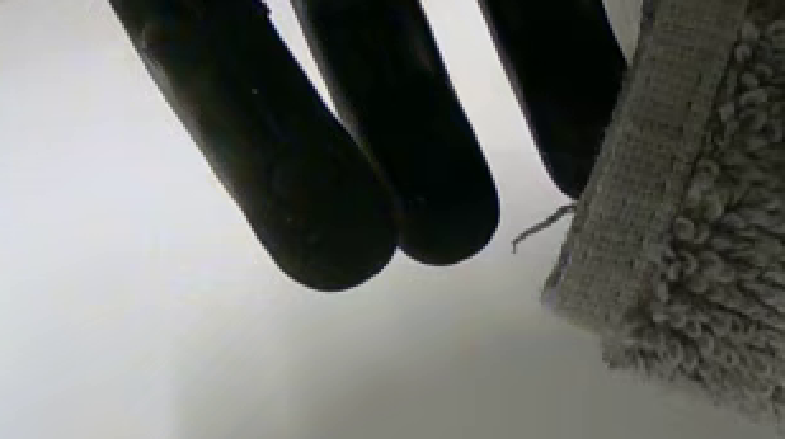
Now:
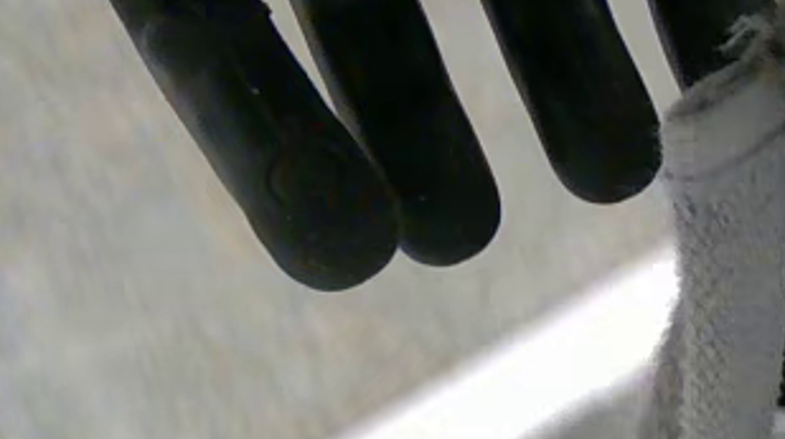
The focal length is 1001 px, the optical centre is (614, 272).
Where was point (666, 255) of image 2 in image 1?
out of view
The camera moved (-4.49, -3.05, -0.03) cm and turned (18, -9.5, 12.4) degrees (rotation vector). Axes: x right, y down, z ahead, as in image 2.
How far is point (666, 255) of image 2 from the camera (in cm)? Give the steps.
In image 1: out of view, so can't triangulate
Estimated depth ≈ 63.7 cm
